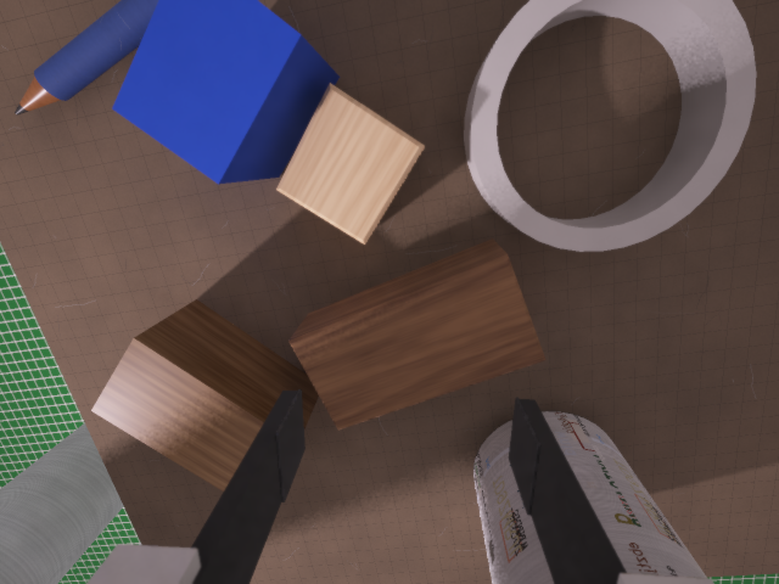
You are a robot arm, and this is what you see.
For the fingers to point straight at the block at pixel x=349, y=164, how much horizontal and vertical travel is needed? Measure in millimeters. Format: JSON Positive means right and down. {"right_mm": -21, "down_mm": -82}
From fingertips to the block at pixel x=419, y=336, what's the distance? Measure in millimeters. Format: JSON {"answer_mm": 37}
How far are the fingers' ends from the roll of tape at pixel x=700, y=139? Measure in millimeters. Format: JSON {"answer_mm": 148}
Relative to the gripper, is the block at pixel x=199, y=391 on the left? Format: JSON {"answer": true}
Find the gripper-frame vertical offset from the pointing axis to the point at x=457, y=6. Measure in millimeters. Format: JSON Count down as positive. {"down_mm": -140}
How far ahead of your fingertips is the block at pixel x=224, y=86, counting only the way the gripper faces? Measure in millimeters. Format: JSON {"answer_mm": 10}
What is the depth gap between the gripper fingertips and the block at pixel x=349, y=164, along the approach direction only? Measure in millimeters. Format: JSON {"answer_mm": 28}
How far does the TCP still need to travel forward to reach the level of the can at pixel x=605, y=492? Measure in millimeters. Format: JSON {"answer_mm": 11}
